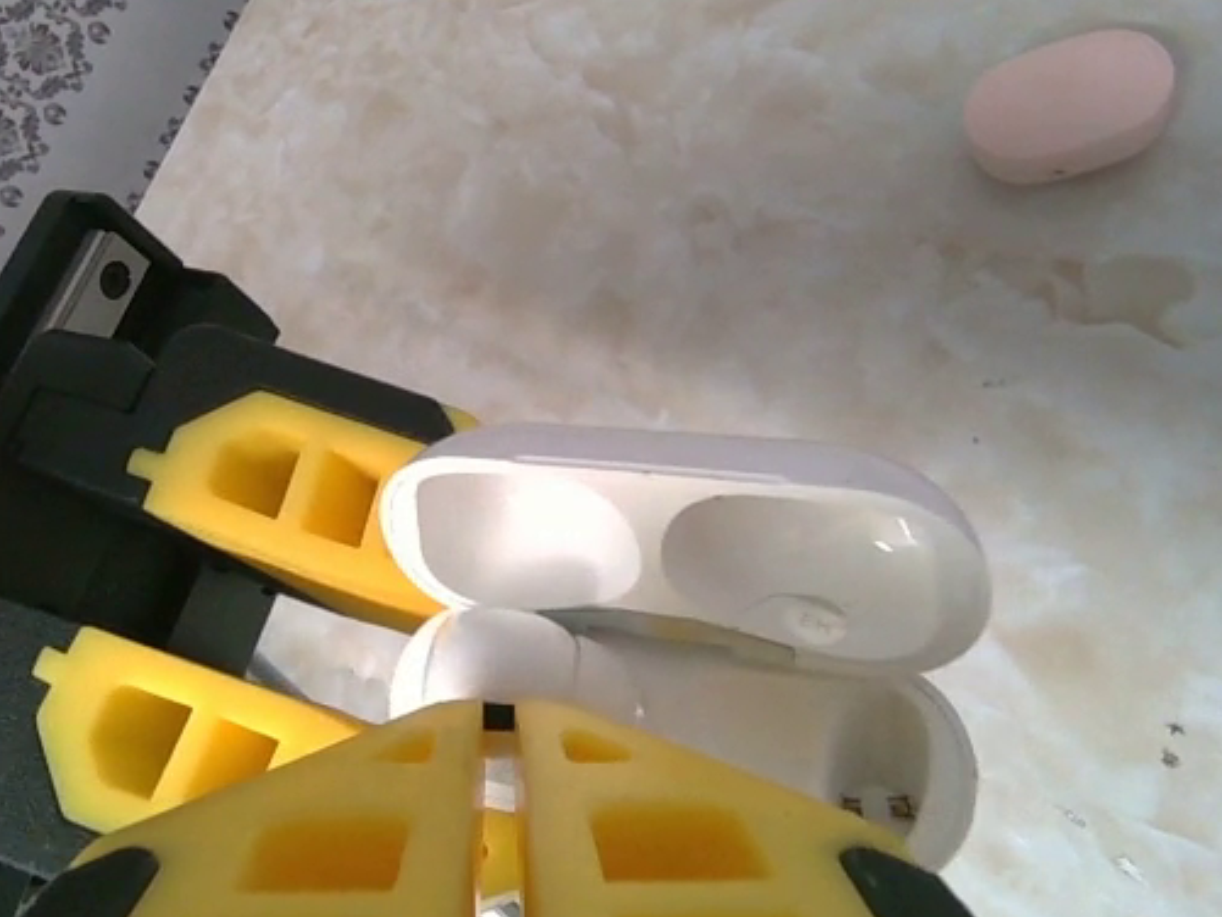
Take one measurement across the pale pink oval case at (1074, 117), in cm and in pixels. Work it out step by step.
True size ≈ 4.4 cm
Edges: (1052, 42), (1091, 171)
Apparent size = √((1091 - 1052)² + (171 - 42)²) = 135 px
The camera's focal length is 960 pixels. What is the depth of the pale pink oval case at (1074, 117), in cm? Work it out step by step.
Distance = focal length × true size / apparent size = 960 × 4.4 / 135 = 31.3 cm
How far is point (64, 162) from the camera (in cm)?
63.0
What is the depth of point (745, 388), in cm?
35.8
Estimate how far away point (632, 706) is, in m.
0.099
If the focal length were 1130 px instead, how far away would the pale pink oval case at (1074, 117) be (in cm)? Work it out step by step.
Distance = focal length × true size / apparent size = 1130 × 4.4 / 135 = 36.8 cm
